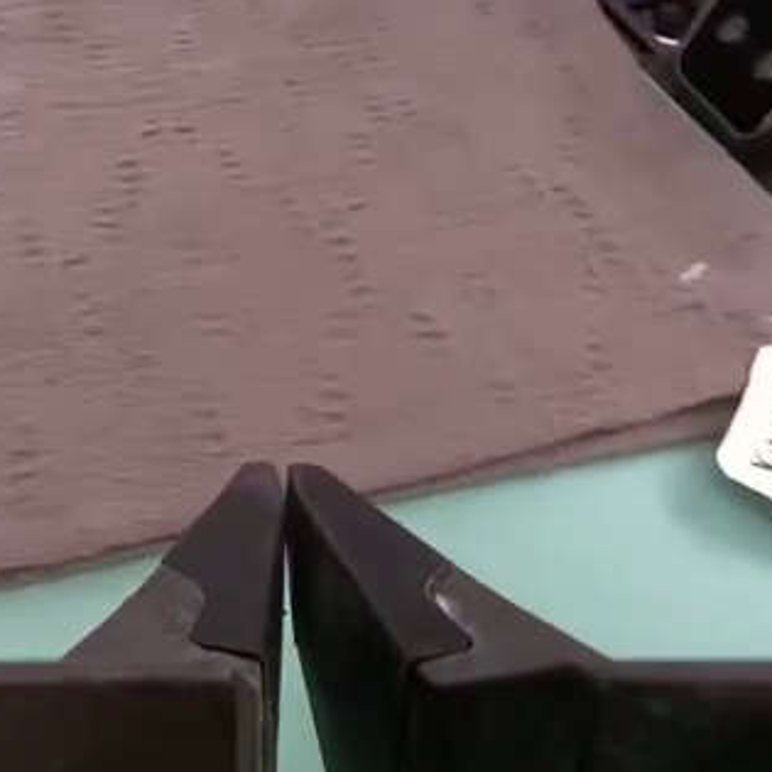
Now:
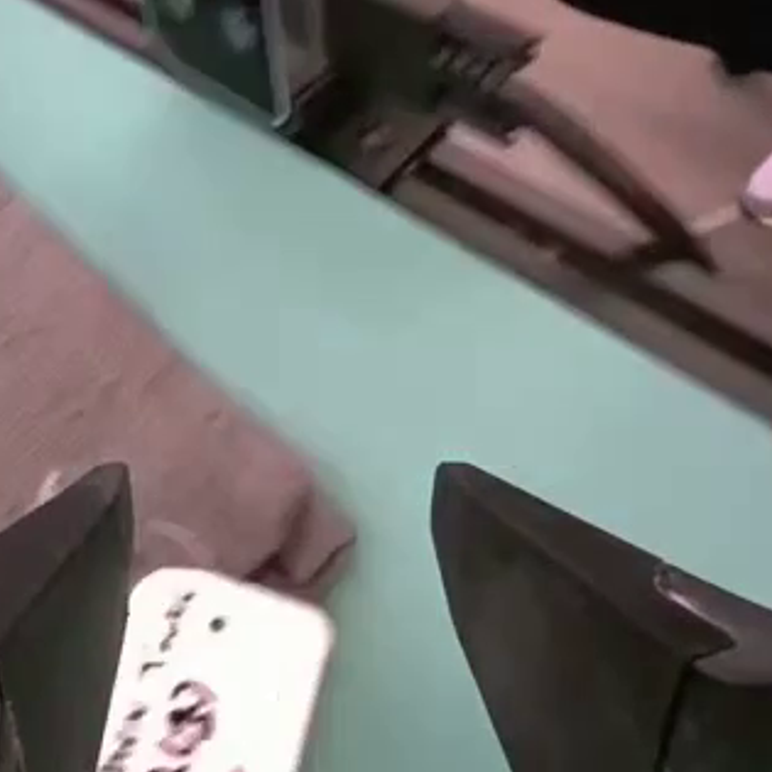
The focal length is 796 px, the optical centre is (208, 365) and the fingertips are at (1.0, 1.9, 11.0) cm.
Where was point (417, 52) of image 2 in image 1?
out of view
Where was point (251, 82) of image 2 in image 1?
[747, 102]
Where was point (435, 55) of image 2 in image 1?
out of view
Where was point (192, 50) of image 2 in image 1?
[700, 67]
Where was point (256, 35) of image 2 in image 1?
out of view
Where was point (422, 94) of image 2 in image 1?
out of view
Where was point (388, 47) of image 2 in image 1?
out of view
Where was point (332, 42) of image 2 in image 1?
out of view
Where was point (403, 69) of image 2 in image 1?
out of view
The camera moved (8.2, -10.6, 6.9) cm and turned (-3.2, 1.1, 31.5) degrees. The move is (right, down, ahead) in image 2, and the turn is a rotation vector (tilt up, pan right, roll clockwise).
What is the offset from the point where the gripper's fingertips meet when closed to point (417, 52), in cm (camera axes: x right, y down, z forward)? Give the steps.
Match in image 1: out of view, so can't triangulate
Depth by eye ≈ 14.4 cm
Right of the camera = (x − centre x) × depth ÷ focal length = (417 − 208) × 14.4 ÷ 796 = 3.8 cm
Down from the camera = (y − centre y) × depth ÷ focal length = (52 − 365) × 14.4 ÷ 796 = -5.7 cm
From the fingertips = (right, down, depth) − fingertips = (3.8, -5.7, 14.4) − (1.0, 1.9, 11.0) = (2.8, -7.6, 3.4) cm
Between the fingers? no
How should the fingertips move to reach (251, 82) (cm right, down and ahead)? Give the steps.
Match in image 1: (747, 102)
Lens distortion: small
Without the rotation = (747, 102) rotated by (3.2, -1.1, -31.5) degrees = (510, -189)
Parallax in y = -189 − 82 = -271 px
Pixels from centre = -189 − 365 = -554 px
Depth = (focal length × move down − pixels from centre × move ahead) ÷ parallax = (796 × (-10.6) − (-554) × 6.9) ÷ (-271) = (-8437.6 − (-3822.6)) ÷ (-271) = -4615 ÷ (-271) = 17.0 cm
Right of the camera = (x − centre x) × depth ÷ focal length = (251 − 208) × 17.0 ÷ 796 = 0.9 cm
Down from the camera = (y − centre y) × depth ÷ focal length = (82 − 365) × 17.0 ÷ 796 = -6.0 cm
From the fingertips = (right, down, depth) − fingertips = (0.9, -6.0, 17.0) − (1.0, 1.9, 11.0) = (-0.1, -7.9, 6.0) cm
Between the fingers? no
